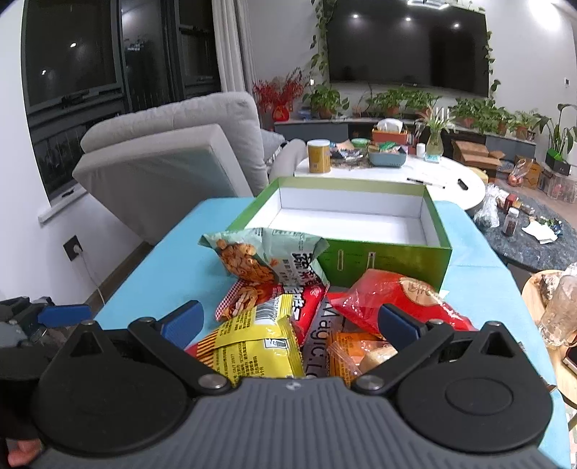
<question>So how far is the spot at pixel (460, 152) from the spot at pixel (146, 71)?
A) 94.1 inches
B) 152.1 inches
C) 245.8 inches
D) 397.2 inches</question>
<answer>A</answer>
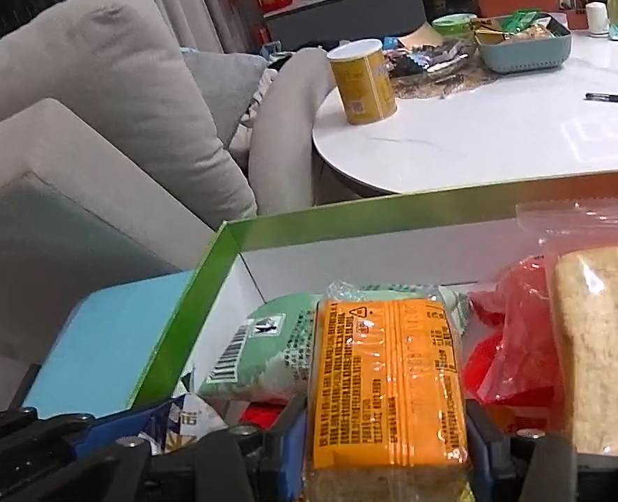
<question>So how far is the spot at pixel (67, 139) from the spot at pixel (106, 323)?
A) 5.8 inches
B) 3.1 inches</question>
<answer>A</answer>
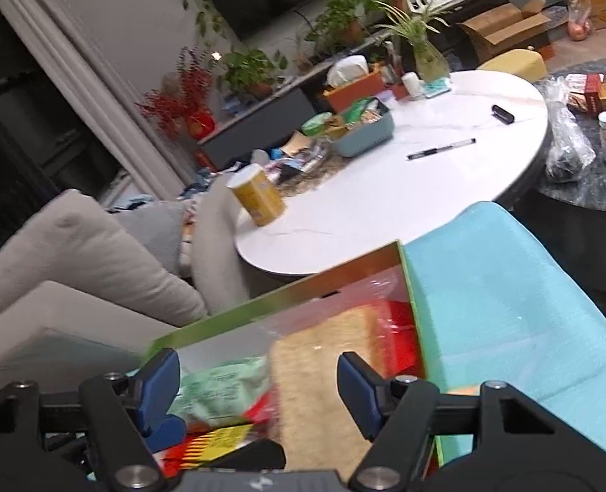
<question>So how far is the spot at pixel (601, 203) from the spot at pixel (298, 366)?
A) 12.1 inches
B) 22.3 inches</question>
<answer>B</answer>
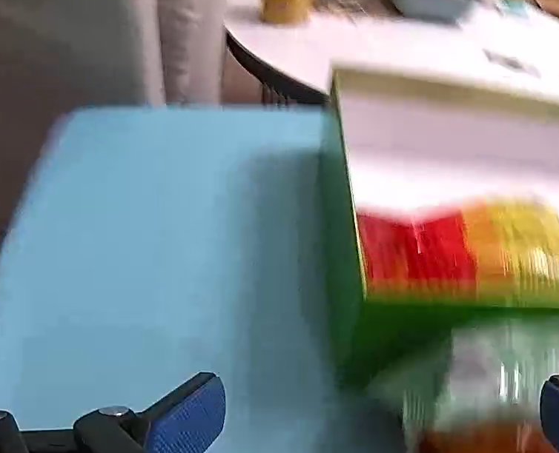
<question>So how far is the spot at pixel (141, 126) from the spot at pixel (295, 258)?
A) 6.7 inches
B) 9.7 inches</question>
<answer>A</answer>
